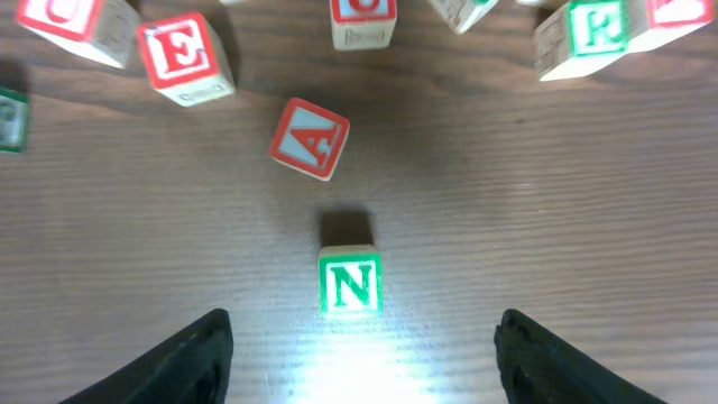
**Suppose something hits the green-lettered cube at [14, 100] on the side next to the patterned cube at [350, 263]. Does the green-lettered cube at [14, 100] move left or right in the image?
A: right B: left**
B: left

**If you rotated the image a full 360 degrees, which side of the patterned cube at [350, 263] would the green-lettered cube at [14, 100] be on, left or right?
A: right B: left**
B: left

